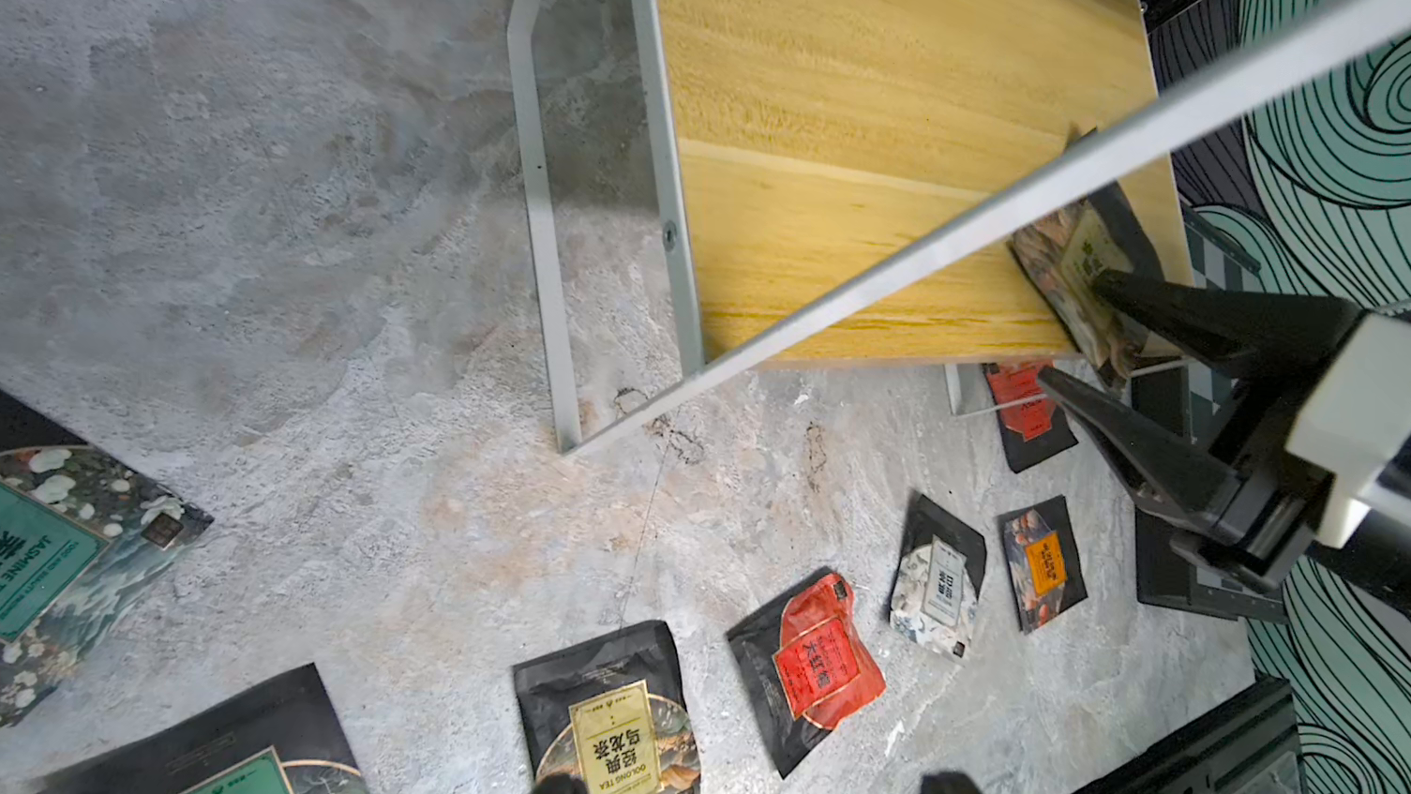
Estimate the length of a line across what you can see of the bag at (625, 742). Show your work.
Actual size ≈ 7.5 cm
Opposite edges: (532, 764), (691, 727)
Size in pixels = √((691 − 532)² + (764 − 727)²) = 163 px
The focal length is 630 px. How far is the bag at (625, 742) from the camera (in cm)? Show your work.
Distance = focal length × actual size ÷ size in pixels = 630 × 7.5 ÷ 163 = 29.0 cm
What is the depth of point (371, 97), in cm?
28.3
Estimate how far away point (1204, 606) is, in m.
0.54
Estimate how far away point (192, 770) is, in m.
0.22
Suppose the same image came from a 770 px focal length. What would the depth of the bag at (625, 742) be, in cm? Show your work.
Distance = focal length × actual size ÷ size in pixels = 770 × 7.5 ÷ 163 = 35.4 cm
